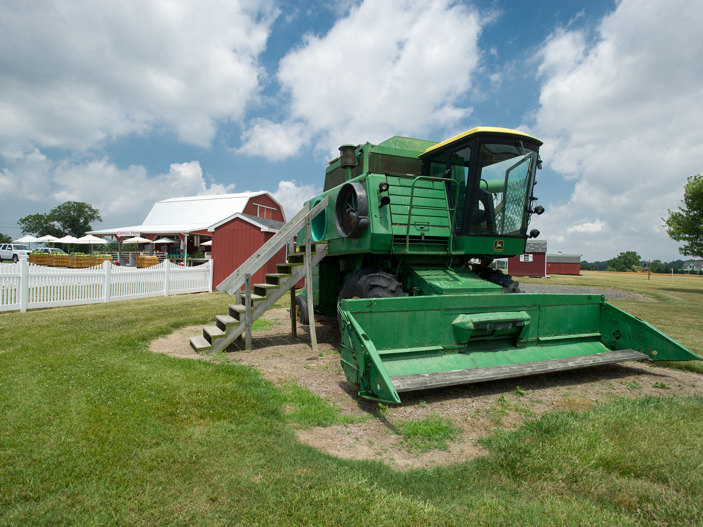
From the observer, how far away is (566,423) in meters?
3.18

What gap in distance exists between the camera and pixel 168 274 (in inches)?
532

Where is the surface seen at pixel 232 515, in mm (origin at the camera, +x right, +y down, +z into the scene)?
(-654, 1385, 2113)

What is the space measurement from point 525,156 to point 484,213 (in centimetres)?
99

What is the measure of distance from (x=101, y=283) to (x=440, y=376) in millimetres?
10783

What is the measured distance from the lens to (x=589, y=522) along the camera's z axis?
6.81ft

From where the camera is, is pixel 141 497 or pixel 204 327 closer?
pixel 141 497

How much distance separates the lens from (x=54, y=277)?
386 inches

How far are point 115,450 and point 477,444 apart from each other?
106 inches

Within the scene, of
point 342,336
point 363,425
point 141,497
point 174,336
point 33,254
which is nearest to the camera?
point 141,497

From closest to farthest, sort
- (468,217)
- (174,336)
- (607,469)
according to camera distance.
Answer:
(607,469) < (468,217) < (174,336)

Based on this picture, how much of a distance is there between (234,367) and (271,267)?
11.4 metres

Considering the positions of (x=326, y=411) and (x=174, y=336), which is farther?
(x=174, y=336)

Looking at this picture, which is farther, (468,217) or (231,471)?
(468,217)

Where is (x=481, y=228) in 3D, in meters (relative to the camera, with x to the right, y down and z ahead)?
(1.90, -0.51, 5.80)

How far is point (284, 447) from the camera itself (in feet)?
9.42

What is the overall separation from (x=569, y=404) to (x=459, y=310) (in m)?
1.37

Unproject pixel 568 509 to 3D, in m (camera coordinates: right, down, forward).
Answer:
(1.18, 1.34, 2.19)

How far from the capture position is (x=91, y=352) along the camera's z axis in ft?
17.1

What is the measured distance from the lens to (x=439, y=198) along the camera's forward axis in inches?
230

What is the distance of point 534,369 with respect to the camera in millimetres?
4353

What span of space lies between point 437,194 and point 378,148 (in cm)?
138

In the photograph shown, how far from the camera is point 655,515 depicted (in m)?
2.11
